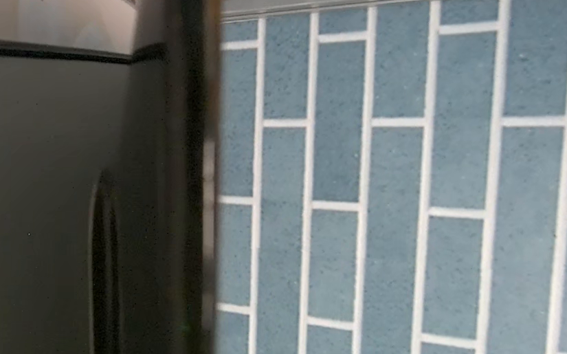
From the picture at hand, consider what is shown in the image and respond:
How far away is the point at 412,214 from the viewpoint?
15.90 inches

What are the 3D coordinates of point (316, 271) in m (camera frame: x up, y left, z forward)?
(-0.073, -0.021, 0.411)

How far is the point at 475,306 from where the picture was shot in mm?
406

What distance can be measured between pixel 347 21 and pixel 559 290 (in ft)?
0.750

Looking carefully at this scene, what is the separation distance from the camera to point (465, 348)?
16.08 inches

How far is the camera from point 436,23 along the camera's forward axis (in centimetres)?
39.4

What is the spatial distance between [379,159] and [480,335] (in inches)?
5.42

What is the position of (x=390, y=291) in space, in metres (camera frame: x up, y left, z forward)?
(-0.083, -0.074, 0.409)

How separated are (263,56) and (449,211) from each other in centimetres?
17.7

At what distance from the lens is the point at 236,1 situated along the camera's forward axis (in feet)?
1.270

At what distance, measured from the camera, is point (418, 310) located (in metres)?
0.408

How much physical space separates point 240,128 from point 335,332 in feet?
0.569

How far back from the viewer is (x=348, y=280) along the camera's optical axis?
16.14 inches

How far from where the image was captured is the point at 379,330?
41.1cm

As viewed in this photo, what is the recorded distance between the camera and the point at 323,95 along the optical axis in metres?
0.401

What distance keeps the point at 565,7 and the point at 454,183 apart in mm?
127

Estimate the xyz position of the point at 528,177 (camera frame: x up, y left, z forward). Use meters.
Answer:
(0.000, -0.157, 0.398)

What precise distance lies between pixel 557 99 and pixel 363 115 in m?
0.118
